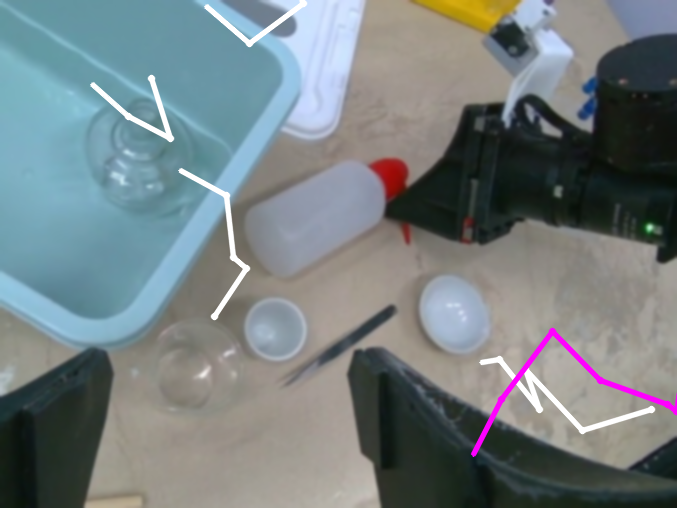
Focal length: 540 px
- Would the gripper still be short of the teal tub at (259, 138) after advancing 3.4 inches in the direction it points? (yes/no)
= Yes
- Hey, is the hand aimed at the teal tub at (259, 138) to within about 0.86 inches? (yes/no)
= No
